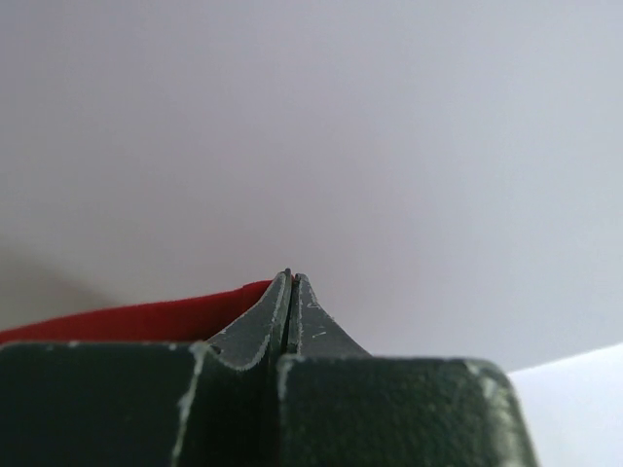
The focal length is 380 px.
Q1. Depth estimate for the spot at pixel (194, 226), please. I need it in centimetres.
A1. about 41.8 cm

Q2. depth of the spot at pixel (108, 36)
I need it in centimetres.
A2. about 31.4 cm

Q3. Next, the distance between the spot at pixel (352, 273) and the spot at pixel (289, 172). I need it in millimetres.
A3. about 172 mm

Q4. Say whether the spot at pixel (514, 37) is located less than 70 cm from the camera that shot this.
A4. yes

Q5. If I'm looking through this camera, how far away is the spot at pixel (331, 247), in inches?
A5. about 17.9 in

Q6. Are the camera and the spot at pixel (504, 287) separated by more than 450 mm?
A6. yes

